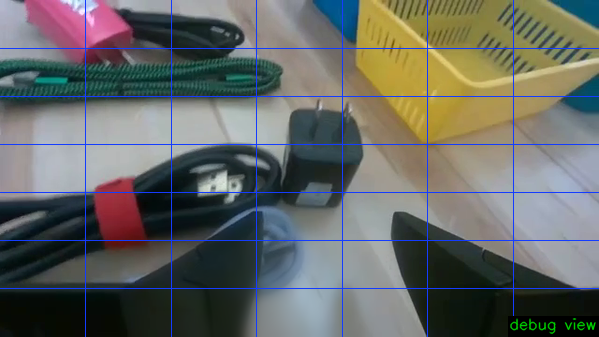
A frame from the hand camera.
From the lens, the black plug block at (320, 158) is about 131 millimetres away.
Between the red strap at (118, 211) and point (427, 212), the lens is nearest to the red strap at (118, 211).
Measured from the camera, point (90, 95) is 175 millimetres away.
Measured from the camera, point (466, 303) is 67 millimetres away.
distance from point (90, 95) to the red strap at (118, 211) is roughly 98 millimetres
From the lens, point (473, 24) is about 271 millimetres away.
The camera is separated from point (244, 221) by 95 millimetres.
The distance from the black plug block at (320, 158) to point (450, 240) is 64 millimetres.
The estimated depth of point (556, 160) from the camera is 215 millimetres.
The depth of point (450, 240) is 81 millimetres.
